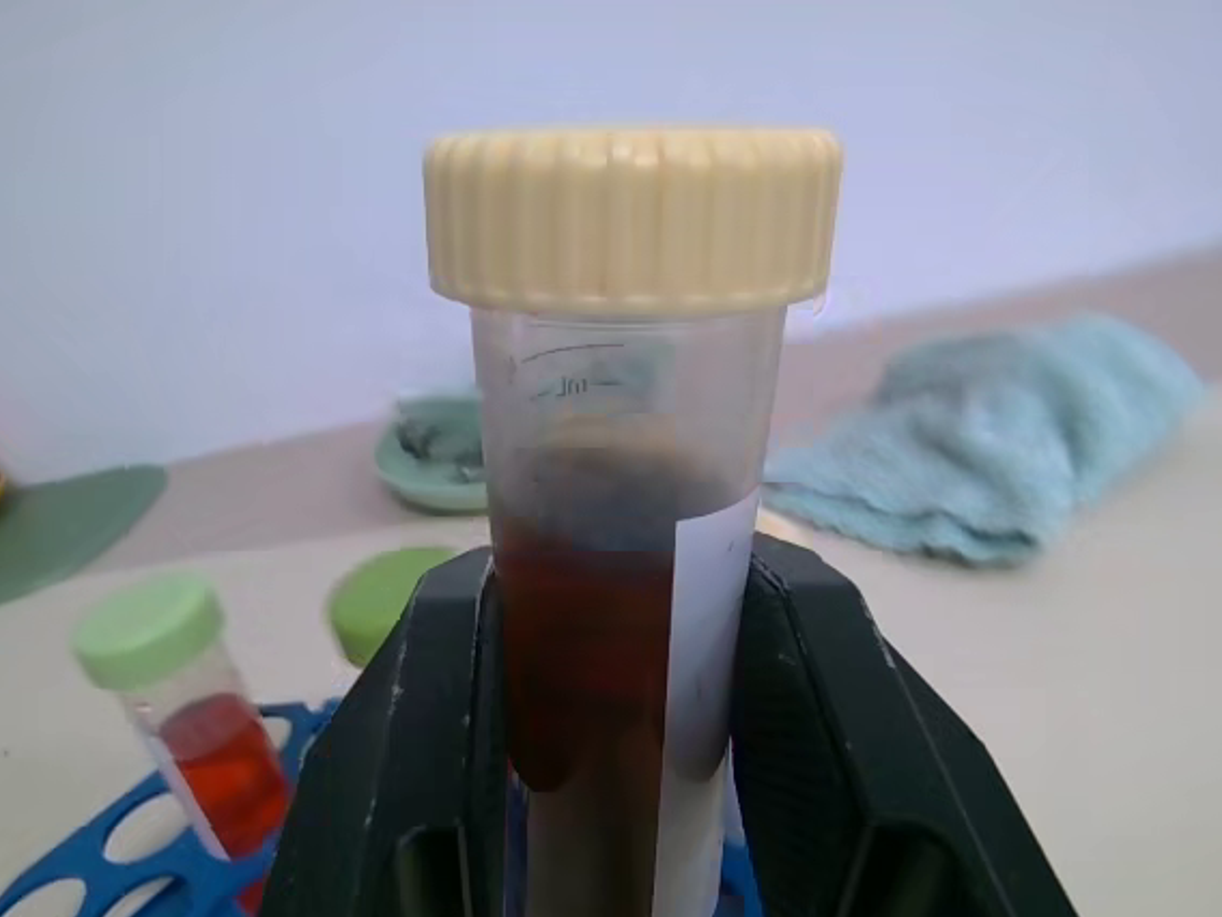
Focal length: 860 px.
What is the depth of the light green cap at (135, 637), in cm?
19.5
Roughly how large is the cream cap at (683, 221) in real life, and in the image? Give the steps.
Physical size ~ 3.2 cm
Opposite edges: (429, 221), (833, 221)
Size in pixels = 833 - 429 = 404 px
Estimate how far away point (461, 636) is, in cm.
7.2
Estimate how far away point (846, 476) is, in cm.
40.4
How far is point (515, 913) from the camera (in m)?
0.093
